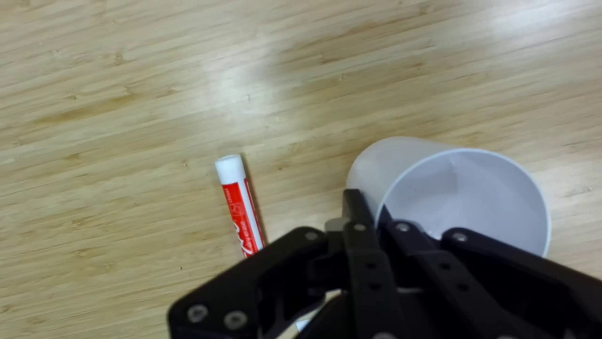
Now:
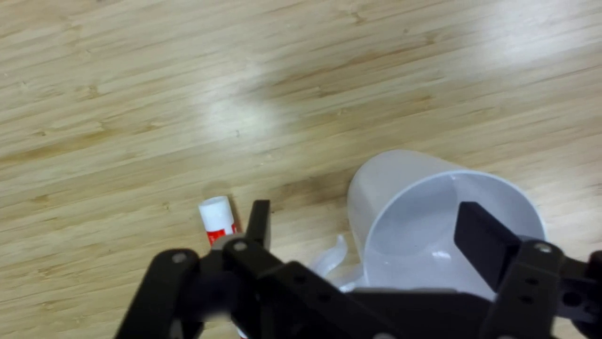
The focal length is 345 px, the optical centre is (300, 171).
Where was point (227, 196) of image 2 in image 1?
[240, 154]
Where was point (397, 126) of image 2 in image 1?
[392, 91]
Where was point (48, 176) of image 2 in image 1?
[80, 136]
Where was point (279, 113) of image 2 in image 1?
[285, 78]
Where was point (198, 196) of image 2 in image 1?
[214, 154]
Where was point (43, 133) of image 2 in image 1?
[75, 97]
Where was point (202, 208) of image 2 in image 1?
[218, 165]
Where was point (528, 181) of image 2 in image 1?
[509, 141]
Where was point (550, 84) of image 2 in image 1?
[530, 52]
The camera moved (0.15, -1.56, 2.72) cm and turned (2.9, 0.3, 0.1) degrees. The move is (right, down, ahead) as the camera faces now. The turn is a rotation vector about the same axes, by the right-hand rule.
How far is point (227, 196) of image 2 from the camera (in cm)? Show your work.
In image 1: (240, 154)
Lens distortion: small
With the camera's turn undone = (240, 154) rotated by (-2.9, -0.3, -0.1) degrees = (238, 172)
Disparity in y = 172 - 196 = -24 px
Pixels from centre = 172 - 171 = 1 px
Depth = (focal length × move down - pixels from centre × move ahead) / disparity = (345 × (-1.56) - 1 × 2.72) / (-24) = (-538.2 - 2.72) / (-24) = -540.92 / (-24) = 22.5 cm
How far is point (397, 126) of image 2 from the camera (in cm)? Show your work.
In image 1: (392, 91)
Lens distortion: small
With the camera's turn undone = (392, 91) rotated by (-2.9, -0.3, -0.1) degrees = (389, 109)
Disparity in y = 109 - 126 = -17 px
Pixels from centre = 109 - 171 = -62 px
Depth = (focal length × move down - pixels from centre × move ahead) / disparity = (345 × (-1.56) - (-62) × 2.72) / (-17) = (-538.2 - (-168.64)) / (-17) = -369.56 / (-17) = 21.7 cm
